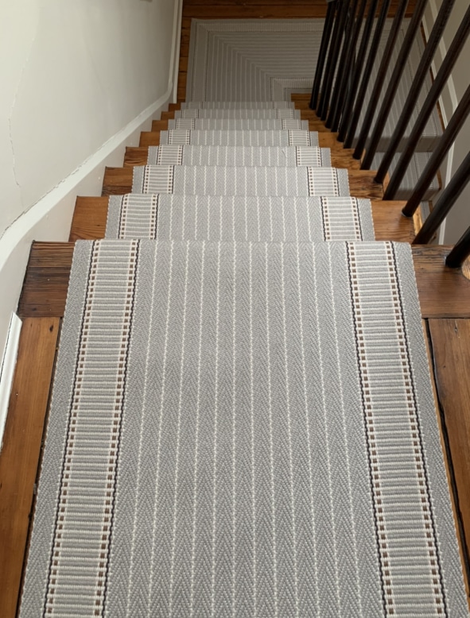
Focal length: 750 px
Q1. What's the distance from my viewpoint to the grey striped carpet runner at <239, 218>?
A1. About 179cm

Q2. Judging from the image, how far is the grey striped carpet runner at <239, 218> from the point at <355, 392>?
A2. About 55cm

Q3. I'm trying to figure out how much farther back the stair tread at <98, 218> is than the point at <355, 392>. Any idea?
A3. About 45cm

